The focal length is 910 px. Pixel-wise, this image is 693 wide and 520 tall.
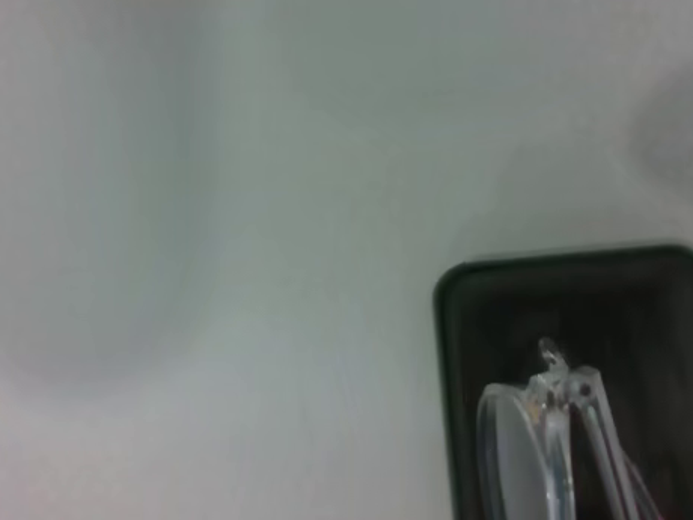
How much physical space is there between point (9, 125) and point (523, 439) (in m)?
0.160

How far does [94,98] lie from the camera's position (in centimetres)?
25.0

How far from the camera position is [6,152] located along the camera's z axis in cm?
24.9

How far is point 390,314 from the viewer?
0.246 m

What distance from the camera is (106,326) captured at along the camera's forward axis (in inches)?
9.70

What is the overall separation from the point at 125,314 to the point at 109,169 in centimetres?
4.0

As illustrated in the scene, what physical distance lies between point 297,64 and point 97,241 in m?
0.073

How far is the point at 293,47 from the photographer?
250mm

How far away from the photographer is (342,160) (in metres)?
0.248

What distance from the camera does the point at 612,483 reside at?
230 millimetres

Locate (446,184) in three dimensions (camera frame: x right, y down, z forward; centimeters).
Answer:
(2.7, -2.1, 24.8)

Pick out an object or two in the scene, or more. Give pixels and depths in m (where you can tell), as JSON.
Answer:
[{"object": "case", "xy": [562, 290], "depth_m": 0.230}, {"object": "glasses", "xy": [537, 474]}]

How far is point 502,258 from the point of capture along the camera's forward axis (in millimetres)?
246

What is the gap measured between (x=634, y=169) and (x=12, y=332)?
173 millimetres

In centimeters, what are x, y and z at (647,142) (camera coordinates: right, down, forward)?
(8.1, -3.2, 24.8)
